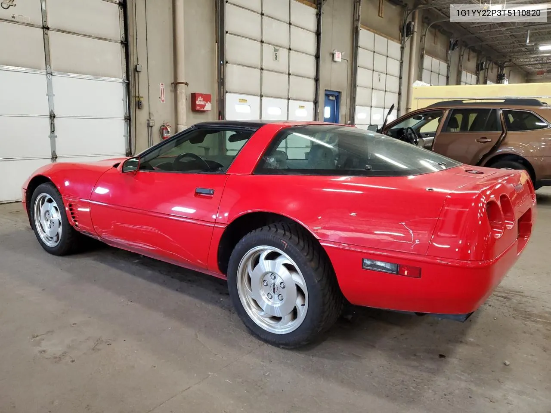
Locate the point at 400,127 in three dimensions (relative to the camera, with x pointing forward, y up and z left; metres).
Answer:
(6.84, 1.33, -2.12)

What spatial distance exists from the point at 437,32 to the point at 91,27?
52.5ft

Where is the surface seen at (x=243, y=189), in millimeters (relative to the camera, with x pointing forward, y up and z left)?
(2262, 93, 177)

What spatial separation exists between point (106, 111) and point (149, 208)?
18.8ft

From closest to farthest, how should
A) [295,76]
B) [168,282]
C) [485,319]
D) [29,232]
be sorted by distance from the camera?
[485,319], [168,282], [29,232], [295,76]

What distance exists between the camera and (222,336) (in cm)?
228

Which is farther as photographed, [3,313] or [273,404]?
[3,313]

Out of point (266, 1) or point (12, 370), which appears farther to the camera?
point (266, 1)

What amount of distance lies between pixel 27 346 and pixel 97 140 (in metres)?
6.13

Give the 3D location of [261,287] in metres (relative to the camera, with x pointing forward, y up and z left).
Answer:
(2.25, -0.45, 0.08)

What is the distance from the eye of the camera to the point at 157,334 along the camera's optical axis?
2.28m

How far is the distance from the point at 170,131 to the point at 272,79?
348 cm

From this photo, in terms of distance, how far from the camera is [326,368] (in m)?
1.99

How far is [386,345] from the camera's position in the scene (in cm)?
222

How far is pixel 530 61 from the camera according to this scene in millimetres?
28359

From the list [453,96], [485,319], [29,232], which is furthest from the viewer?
[453,96]

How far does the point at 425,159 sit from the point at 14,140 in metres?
6.62

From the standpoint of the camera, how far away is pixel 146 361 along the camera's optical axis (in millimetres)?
2016

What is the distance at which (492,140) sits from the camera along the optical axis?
6152mm

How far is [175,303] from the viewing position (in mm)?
2699

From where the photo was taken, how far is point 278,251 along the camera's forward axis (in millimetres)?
2092

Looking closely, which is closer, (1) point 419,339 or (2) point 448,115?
(1) point 419,339

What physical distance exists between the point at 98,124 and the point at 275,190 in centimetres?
647
